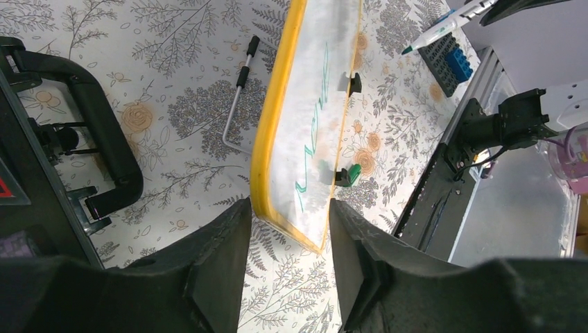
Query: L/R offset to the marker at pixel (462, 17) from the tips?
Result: For the fingers to line up with the marker at pixel (462, 17), the hand should shift 10.6 cm right.
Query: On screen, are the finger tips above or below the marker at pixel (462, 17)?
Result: The finger tips appear below the marker at pixel (462, 17) in the picture.
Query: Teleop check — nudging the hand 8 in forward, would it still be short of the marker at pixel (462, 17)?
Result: no
